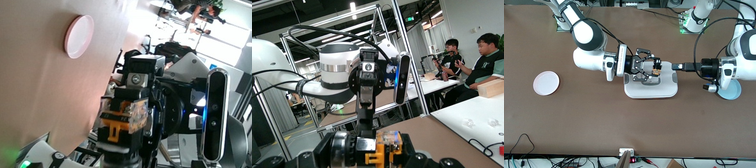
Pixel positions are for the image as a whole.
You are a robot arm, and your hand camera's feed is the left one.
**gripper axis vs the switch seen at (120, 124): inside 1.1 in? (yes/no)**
yes

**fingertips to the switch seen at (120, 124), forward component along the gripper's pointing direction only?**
about 3.9 cm

